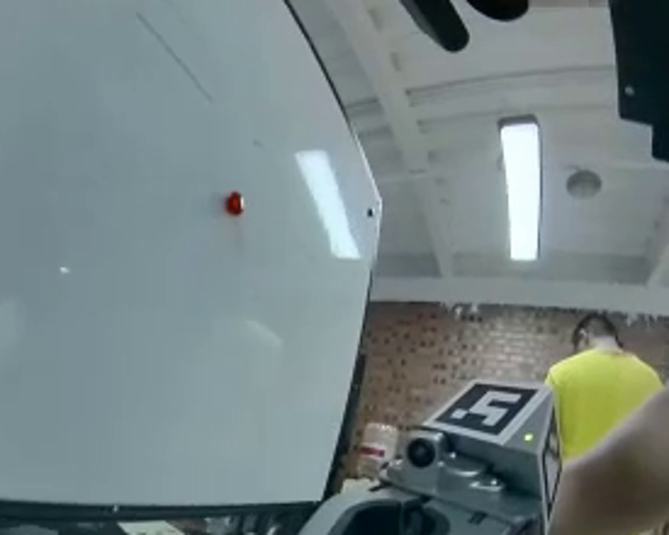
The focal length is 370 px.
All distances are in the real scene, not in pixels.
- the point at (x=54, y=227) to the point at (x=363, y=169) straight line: 1.12 meters.
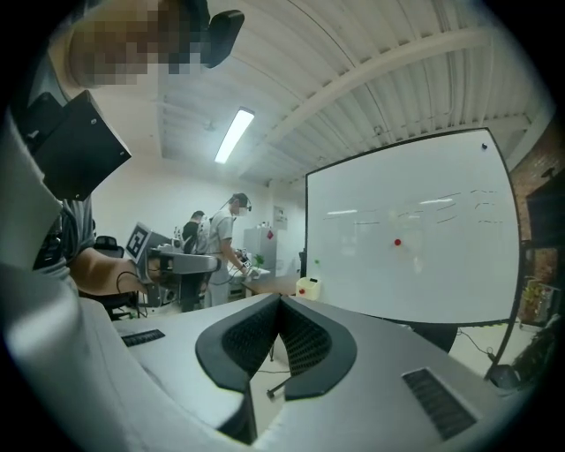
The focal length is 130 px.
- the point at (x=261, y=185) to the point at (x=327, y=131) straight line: 2.72 meters.
